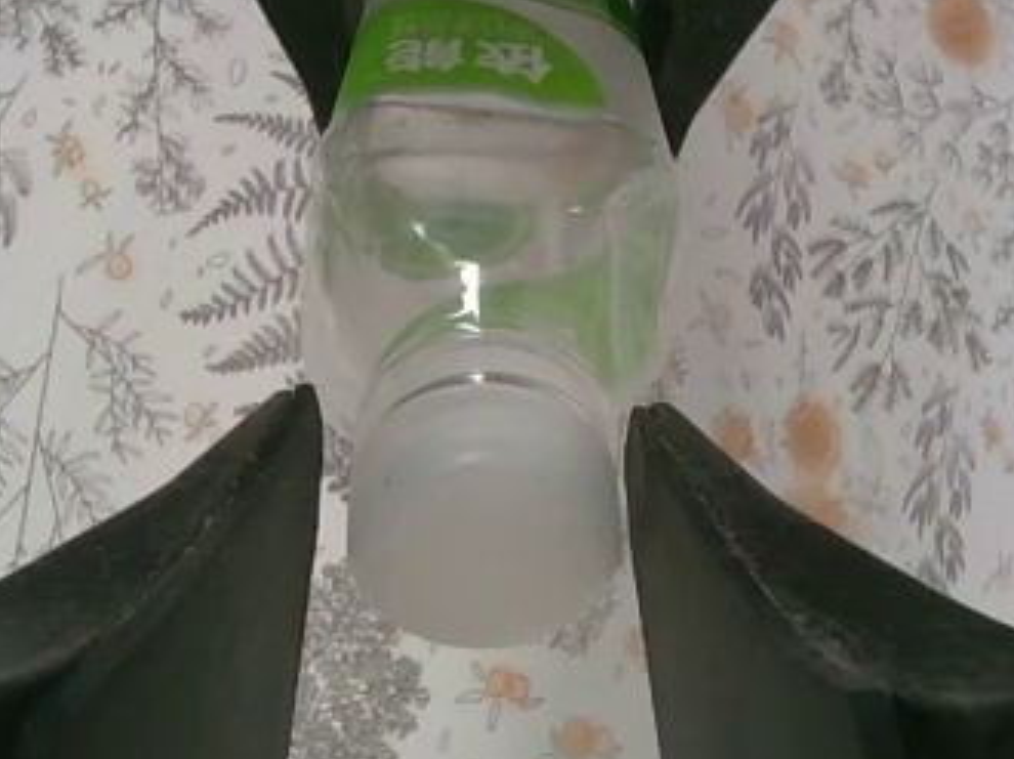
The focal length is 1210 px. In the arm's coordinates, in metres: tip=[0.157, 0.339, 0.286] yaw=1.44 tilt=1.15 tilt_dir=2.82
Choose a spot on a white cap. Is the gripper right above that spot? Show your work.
White cap: pixel (483, 480)
Where the gripper would land: (471, 430)
Gap right in the image ~ -0.004 m
Gap up in the image ~ -0.008 m
Image right, in the arm's axes = (cos(yaw), sin(yaw)) = (cos(1.44), sin(1.44)) = (0.130, 0.991)
Image up, in the arm's axes = (-sin(yaw), cos(yaw)) = (-0.991, 0.130)
Move = gap right * image right + gap up * image up = -0.004 * (0.130, 0.991) + (-0.008) * (-0.991, 0.130) = (0.007, -0.005) m
Target = tip + move = (0.157, 0.339) + (0.007, -0.005) = (0.164, 0.334) m
Length of the move = sqrt(0.007**2 + (-0.005)**2) = 0.009 m
Lined up (within 0.02 m)? 0.009 < 0.02, so yes
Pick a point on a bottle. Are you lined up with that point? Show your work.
Bottle: pixel (496, 179)
Where the gripper would land: (471, 430)
Gap right in the image ~ 0.008 m
Gap up in the image ~ 0.036 m
Image right, in the arm's axes = (cos(yaw), sin(yaw)) = (cos(1.44), sin(1.44)) = (0.130, 0.991)
Image up, in the arm's axes = (-sin(yaw), cos(yaw)) = (-0.991, 0.130)
Move = gap right * image right + gap up * image up = 0.008 * (0.130, 0.991) + 0.036 * (-0.991, 0.130) = (-0.035, 0.013) m
Target = tip + move = (0.157, 0.339) + (-0.035, 0.013) = (0.122, 0.352) m
Length of the move = sqrt((-0.035)**2 + 0.013**2) = 0.037 m
Lined up (within 0.02 m)? 0.037 >= 0.02, so no
